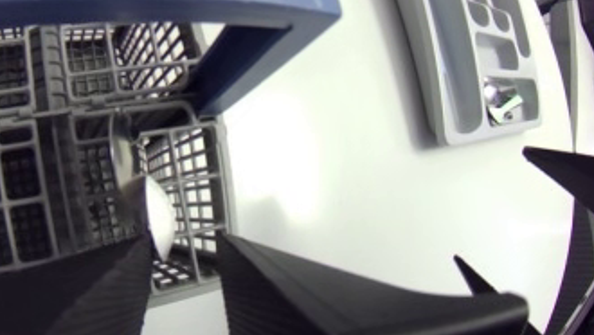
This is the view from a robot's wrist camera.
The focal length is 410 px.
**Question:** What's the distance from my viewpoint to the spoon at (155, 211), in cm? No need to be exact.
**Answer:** 11 cm.

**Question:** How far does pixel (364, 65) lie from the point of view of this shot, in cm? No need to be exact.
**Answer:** 37 cm.

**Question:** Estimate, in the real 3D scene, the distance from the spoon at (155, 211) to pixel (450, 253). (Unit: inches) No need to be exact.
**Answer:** 15 in.

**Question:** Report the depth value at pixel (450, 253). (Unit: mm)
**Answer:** 417 mm.

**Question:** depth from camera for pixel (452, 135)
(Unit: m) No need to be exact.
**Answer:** 0.38 m.

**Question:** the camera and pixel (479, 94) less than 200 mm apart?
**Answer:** No.

